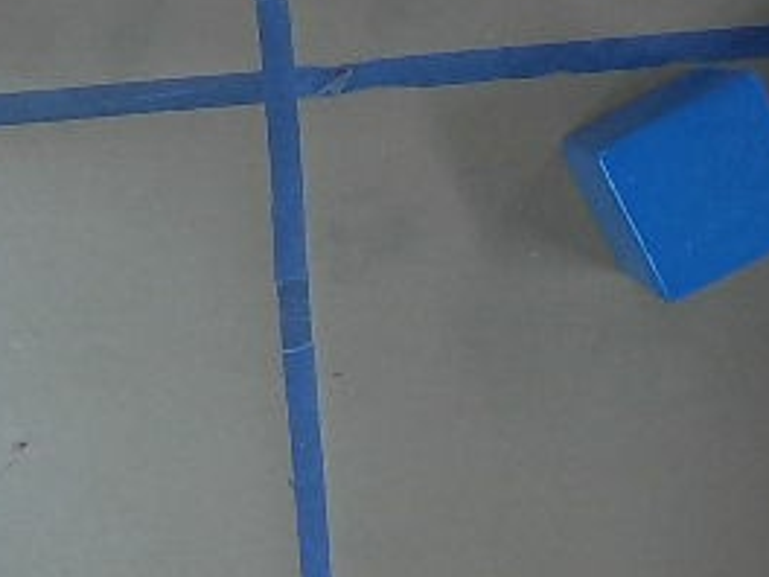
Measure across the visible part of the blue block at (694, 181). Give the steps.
Physical size ≈ 5.6 cm
Edge pixels: (651, 94), (738, 269)
Size in the image = √((738 − 651)² + (269 − 94)²) = 195 px
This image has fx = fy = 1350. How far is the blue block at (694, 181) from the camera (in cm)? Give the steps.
Distance = focal length × physical size ÷ size in the image = 1350 × 5.6 ÷ 195 = 38.8 cm
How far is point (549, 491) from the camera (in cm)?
44.2
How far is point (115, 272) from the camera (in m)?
0.430
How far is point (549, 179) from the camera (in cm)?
42.2
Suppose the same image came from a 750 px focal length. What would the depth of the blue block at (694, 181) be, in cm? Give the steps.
Distance = focal length × physical size ÷ size in the image = 750 × 5.6 ÷ 195 = 21.5 cm
